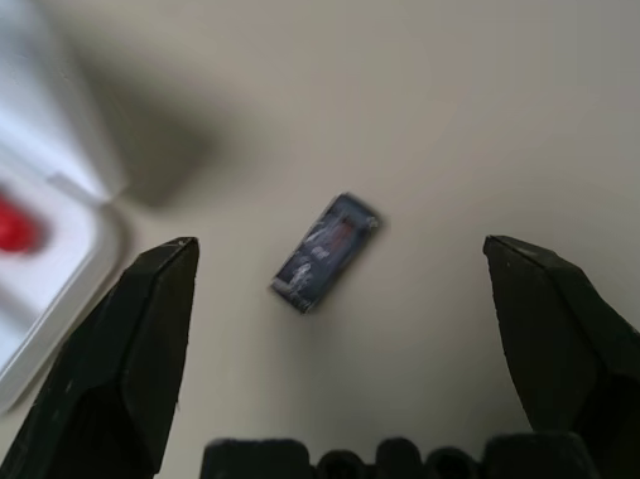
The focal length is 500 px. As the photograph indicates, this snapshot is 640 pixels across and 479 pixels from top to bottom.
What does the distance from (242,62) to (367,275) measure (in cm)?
10.0

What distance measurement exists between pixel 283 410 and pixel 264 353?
20 millimetres

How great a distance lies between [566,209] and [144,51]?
0.578 feet

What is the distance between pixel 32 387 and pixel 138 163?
0.090 m

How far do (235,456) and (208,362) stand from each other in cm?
11.6

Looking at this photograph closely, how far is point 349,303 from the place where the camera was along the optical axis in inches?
7.06

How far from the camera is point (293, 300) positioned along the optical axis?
6.75 inches

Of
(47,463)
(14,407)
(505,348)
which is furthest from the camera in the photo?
(14,407)

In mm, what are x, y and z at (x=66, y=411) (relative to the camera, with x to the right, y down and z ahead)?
(-36, 25, 70)

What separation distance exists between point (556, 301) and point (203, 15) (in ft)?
0.587

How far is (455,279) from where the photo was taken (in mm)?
178

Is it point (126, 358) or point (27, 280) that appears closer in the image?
point (126, 358)

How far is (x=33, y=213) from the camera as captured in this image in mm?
184

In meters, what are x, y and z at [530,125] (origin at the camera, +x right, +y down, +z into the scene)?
(0.079, -0.043, 0.189)

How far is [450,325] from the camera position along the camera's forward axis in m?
0.174

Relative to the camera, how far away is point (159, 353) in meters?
0.094

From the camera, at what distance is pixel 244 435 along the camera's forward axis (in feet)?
0.551

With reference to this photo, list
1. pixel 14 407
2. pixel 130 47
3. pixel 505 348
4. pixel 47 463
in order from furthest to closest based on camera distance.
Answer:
pixel 130 47, pixel 14 407, pixel 505 348, pixel 47 463

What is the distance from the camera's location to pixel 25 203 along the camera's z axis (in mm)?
185

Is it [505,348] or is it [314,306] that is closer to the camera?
[505,348]

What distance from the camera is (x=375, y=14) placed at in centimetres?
20.1

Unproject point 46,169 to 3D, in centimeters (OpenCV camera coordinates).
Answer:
(-10.0, -2.6, 17.8)
